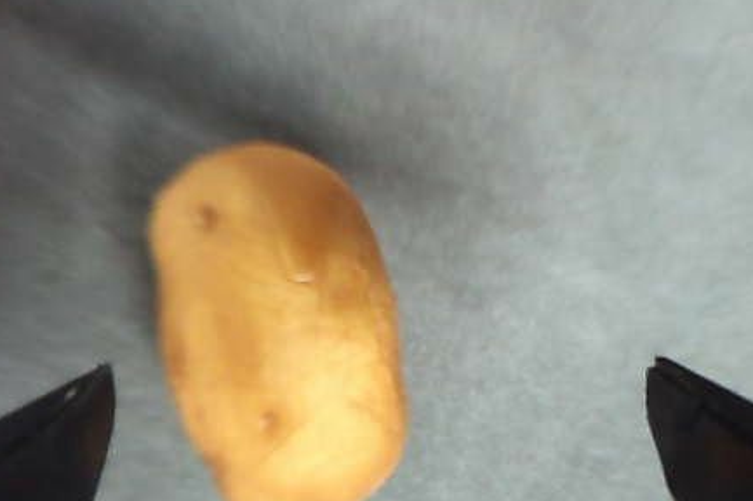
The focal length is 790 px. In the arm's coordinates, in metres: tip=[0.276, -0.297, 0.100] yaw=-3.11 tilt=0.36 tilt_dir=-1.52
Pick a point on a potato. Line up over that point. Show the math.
Potato: pixel (280, 331)
Spot straight below the gripper: (385, 343)
Offset right in the picture ≈ -0.023 m
Offset up in the picture ≈ 0.005 m
Picture right, in the arm's axes = (cos(yaw), sin(yaw)) = (cos(-3.11), sin(-3.11)) = (-1.000, -0.032)
Picture up, in the arm's axes = (-sin(yaw), cos(yaw)) = (0.032, -1.000)
Move = offset right * picture right + offset up * picture up = -0.023 * (-1.000, -0.032) + 0.005 * (0.032, -1.000) = (0.023, -0.004) m
Target = tip + move = (0.276, -0.297) + (0.023, -0.004) = (0.299, -0.301) m
Distance to move = sqrt(0.023^2 + (-0.004)^2) = 0.023 m
Already lined up (within 0.02 m)? 0.023 >= 0.02, so no
